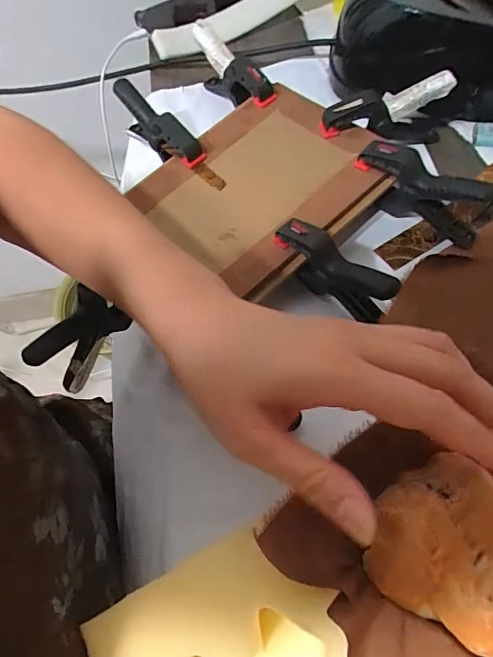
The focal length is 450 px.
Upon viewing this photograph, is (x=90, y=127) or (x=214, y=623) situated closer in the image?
(x=214, y=623)

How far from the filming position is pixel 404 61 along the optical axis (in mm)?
412

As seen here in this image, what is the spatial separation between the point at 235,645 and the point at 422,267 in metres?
0.28

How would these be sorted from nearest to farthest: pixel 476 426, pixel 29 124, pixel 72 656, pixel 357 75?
pixel 476 426 → pixel 72 656 → pixel 29 124 → pixel 357 75

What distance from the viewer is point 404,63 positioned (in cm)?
41.2

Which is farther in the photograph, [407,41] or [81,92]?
[81,92]

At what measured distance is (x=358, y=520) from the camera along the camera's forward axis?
0.574 ft

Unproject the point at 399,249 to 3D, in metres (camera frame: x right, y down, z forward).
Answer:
(0.129, -0.066, 0.374)

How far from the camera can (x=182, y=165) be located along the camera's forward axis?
1.324 ft

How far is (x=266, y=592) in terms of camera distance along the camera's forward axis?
0.22 meters

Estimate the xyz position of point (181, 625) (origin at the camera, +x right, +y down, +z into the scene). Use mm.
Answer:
(-32, 147, 220)

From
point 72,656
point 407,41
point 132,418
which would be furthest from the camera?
point 407,41

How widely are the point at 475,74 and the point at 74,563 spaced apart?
1.593 ft

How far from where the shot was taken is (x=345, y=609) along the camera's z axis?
0.20 m

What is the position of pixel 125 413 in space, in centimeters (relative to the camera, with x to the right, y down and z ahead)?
(-10.0, 7.0, 36.6)

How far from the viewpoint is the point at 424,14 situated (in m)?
0.38

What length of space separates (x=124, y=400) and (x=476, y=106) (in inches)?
16.40

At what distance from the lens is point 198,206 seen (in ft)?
1.25

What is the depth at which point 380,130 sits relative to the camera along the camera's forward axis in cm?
39.3

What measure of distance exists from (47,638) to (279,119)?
1.349 ft

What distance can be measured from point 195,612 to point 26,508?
9.8 centimetres

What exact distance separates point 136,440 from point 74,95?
0.47m

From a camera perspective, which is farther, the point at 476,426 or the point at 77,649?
the point at 77,649
